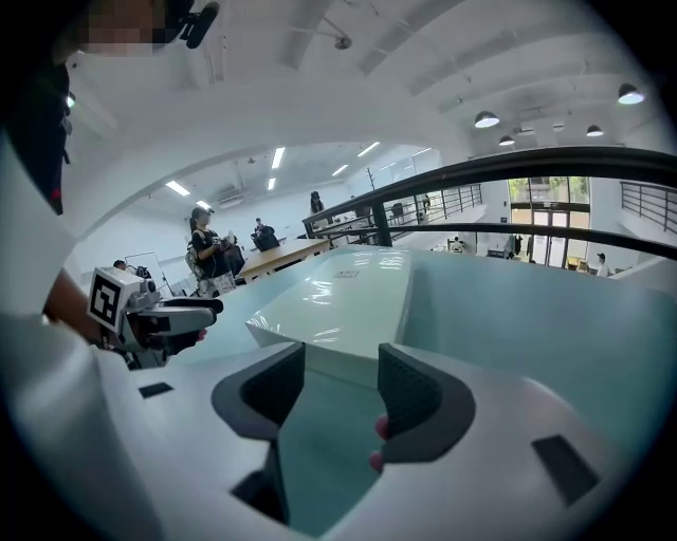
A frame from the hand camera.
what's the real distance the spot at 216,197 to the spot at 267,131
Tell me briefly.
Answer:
Around 16.6 ft, point to point.
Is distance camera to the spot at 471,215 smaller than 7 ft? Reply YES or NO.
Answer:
NO
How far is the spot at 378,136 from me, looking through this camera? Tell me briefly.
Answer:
Roughly 8.4 ft from the viewpoint.
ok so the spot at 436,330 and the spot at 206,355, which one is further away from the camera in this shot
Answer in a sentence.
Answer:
That's the spot at 206,355.
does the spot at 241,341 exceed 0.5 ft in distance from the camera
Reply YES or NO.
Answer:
YES
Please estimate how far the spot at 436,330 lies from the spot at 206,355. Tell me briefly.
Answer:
Somewhere around 1.5 ft.
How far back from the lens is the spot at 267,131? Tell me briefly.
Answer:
About 5.7 ft from the camera.
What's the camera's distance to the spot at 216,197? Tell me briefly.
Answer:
Approximately 16.7 ft.
